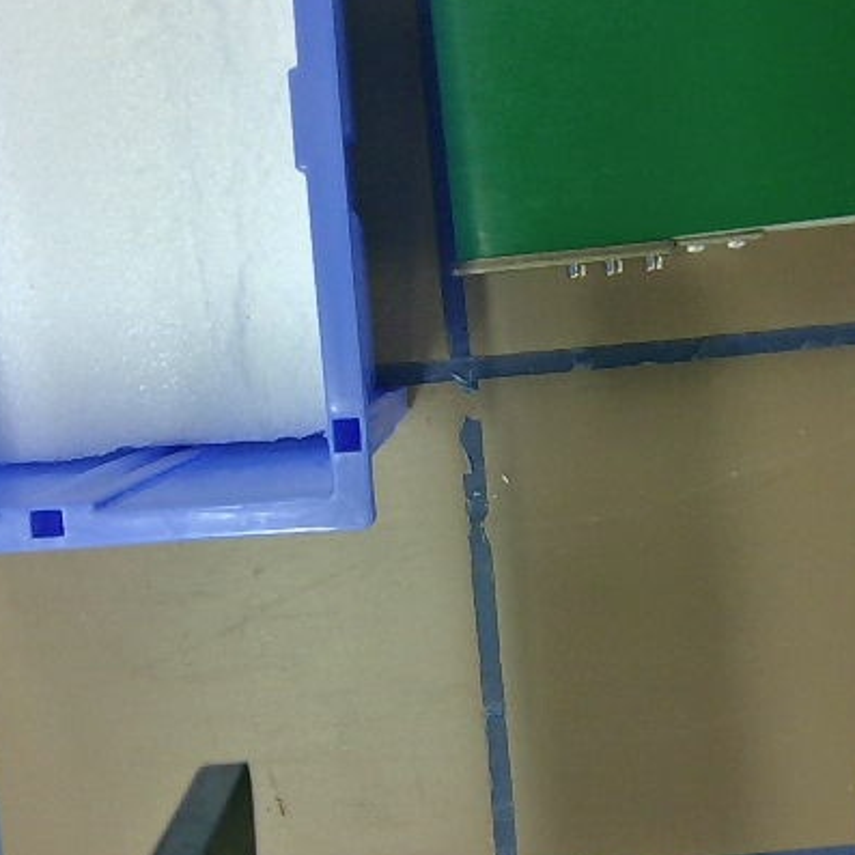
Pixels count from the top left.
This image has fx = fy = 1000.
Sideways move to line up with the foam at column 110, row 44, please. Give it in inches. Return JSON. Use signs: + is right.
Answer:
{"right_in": -6.2}
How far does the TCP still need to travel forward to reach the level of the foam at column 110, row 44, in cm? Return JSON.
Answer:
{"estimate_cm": 25.7}
